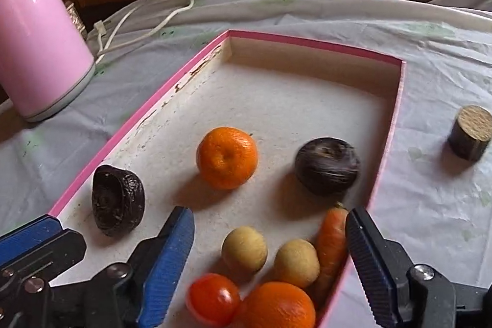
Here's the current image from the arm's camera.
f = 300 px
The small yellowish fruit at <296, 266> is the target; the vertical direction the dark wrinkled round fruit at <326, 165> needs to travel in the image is down.
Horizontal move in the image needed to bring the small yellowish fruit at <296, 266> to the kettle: left.
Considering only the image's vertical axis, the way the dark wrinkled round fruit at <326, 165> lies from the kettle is down.
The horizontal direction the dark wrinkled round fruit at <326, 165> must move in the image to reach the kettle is left.
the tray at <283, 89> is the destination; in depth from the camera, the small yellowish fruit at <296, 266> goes farther
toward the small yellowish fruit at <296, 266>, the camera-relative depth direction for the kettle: closer
